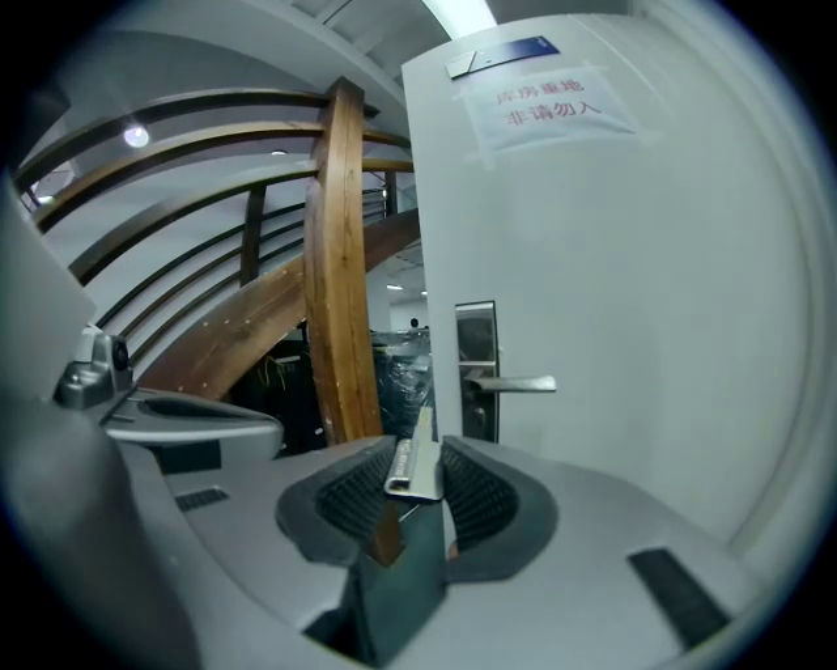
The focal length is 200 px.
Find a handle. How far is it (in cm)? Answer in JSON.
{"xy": [519, 384], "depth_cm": 24.8}
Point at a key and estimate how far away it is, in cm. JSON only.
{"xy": [415, 465], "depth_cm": 9.7}
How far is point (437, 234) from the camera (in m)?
0.348
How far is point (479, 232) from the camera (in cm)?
30.7
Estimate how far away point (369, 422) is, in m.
0.612
